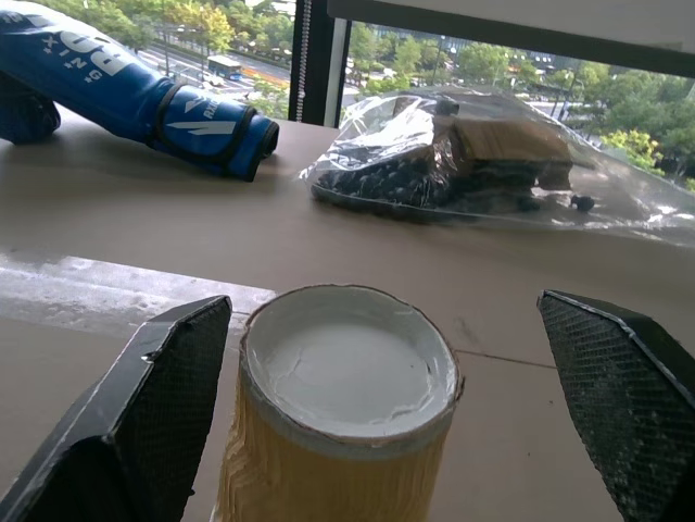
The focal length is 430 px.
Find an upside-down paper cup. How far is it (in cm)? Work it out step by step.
Location: (342, 407)
Edge pixels: (235, 395), (448, 431)
Size in the image = sqrt((448 - 235)**2 + (431 - 395)**2) = 216 px
Real size ~ 4.1 cm
Distance from the camera = focal length * real size / size in the image = 430 * 4.1 / 216 = 8.2 cm
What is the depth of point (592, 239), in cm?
32.8
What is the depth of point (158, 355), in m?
0.068
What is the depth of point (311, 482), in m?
0.076
